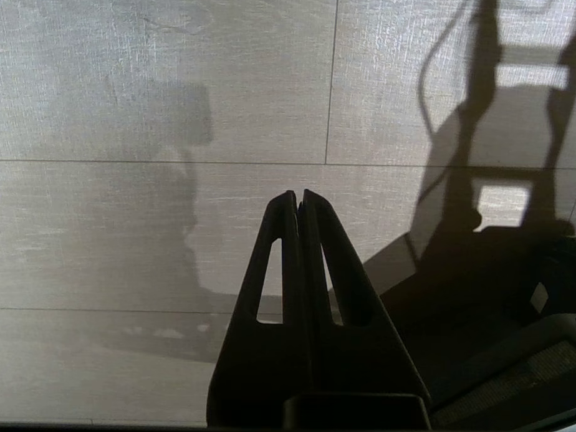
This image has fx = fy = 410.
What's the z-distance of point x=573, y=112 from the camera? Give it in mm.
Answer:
422 mm.
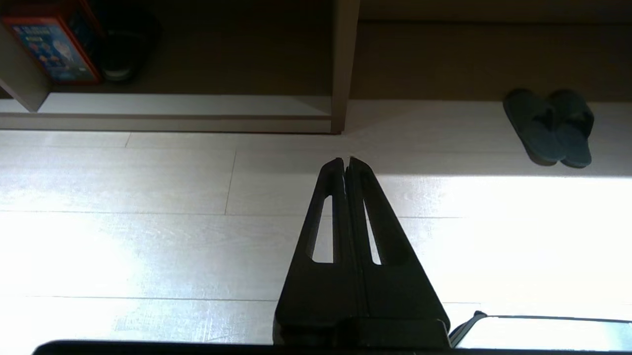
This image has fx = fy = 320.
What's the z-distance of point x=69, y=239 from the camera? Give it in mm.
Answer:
745 mm.
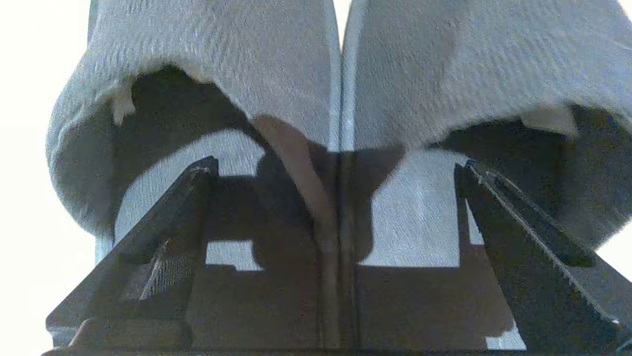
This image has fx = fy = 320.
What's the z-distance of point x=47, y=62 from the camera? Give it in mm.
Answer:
130 mm.
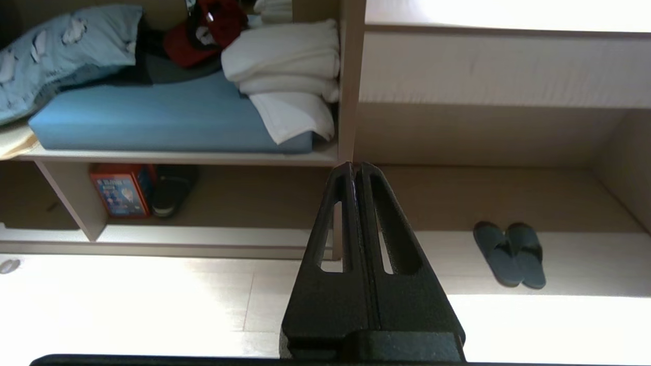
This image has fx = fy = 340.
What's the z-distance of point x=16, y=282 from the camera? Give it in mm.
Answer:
1061 mm.
